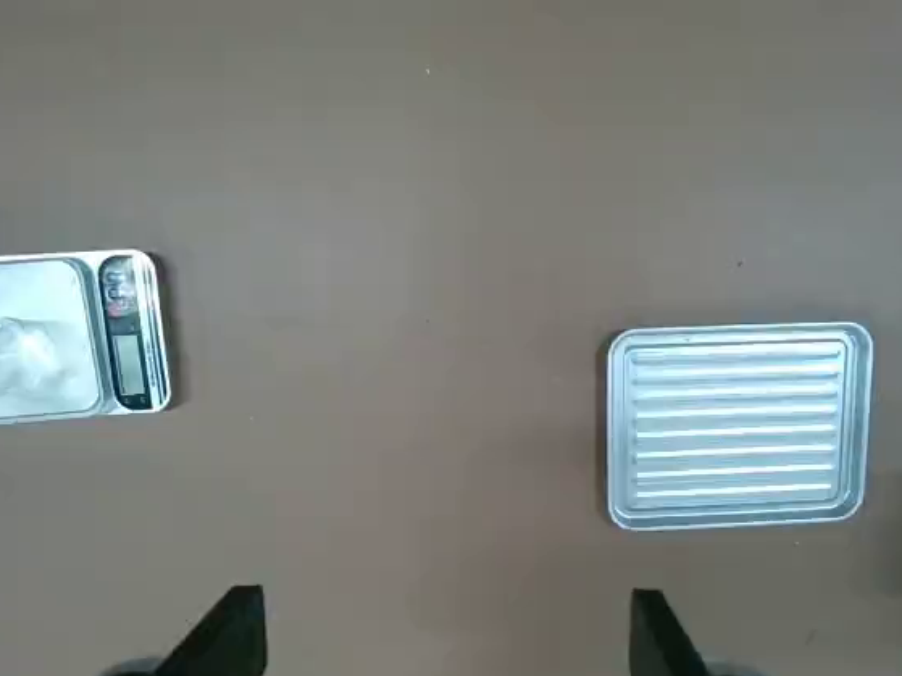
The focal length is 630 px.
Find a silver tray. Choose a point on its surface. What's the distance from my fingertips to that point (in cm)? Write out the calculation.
Where the fingertips would meet: pixel (452, 599), depth ~ 15.6 cm
Silver tray: pixel (738, 423), depth ~ 61.2 cm
Forward = object depth - fingertip depth = 61.2 - 15.6 = 45.6 cm
Right of the fingertips ~ 25.6 cm
Down from the fingertips ~ -2.4 cm
Total distance = sqrt(forward**2 + right**2 + down**2) = sqrt(45.6**2 + 25.6**2 + (-2.4)**2) = 52.3 cm
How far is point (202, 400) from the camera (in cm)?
59.5
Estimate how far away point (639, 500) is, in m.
0.620
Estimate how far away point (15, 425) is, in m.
0.593
